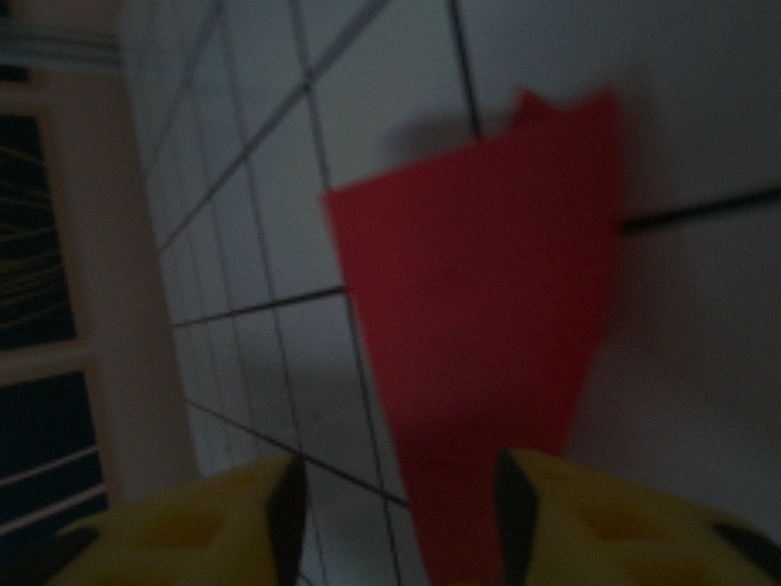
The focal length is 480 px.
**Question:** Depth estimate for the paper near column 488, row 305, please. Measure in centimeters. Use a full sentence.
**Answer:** By my estimate, the paper near column 488, row 305 is 14.1 cm from the camera.

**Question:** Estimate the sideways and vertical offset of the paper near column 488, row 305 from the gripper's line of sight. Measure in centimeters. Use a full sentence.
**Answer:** In the wrist camera view, aligning the jaws with the paper near column 488, row 305 takes a move of 2.6 cm right and 0.8 cm up.

